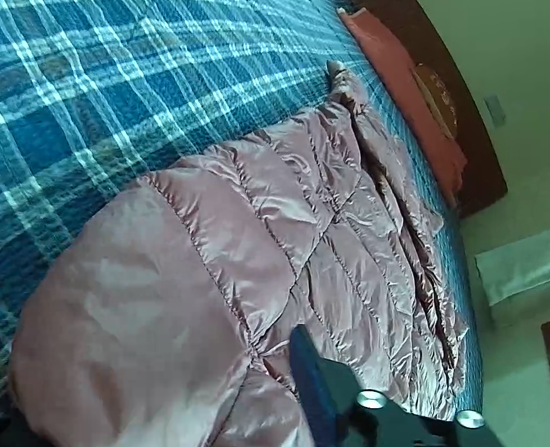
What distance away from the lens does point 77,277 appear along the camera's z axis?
86 mm

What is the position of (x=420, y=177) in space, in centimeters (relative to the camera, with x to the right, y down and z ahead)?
(45.3, -14.7, 100.3)

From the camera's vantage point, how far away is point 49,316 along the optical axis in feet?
0.242

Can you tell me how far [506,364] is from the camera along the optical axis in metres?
0.979

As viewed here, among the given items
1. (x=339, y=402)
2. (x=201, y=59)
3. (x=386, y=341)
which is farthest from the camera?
(x=386, y=341)

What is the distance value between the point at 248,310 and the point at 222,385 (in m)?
0.039

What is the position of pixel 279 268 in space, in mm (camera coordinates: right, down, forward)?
(2, 23, 176)

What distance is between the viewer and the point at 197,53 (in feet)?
0.735

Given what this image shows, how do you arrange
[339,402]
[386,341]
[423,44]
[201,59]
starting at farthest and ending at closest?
[423,44]
[386,341]
[201,59]
[339,402]

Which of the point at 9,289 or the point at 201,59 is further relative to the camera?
the point at 201,59

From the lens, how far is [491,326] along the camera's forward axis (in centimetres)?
117.6

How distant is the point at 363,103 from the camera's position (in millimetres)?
444

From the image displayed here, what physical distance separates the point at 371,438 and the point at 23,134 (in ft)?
0.496

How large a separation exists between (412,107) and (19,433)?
1605 millimetres

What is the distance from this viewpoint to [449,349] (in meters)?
0.472

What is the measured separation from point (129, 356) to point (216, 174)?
0.103 meters

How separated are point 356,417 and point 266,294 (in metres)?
0.090

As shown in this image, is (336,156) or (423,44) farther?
(423,44)

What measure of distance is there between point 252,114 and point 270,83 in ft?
0.237

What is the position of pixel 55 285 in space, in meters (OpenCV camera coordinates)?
(-0.060, 0.016, 0.081)

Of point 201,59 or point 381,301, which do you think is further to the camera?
point 381,301

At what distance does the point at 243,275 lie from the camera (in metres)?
0.149

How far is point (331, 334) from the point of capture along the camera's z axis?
216 mm
